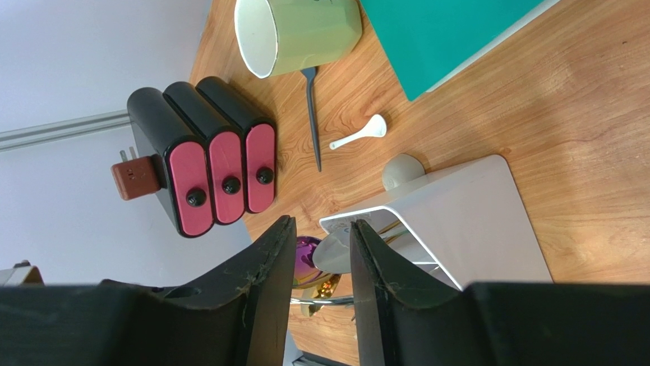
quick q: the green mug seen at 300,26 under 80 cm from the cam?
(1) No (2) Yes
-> (2) Yes
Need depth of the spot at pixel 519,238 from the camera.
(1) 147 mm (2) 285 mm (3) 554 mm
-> (2) 285 mm
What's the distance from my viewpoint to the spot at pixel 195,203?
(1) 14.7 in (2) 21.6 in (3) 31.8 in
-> (2) 21.6 in
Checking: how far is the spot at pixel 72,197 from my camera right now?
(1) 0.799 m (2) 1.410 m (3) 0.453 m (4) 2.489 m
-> (1) 0.799 m
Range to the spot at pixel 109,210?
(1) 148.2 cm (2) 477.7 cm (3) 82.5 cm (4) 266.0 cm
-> (3) 82.5 cm
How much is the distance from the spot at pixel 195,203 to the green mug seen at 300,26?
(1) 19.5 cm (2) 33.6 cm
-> (2) 33.6 cm
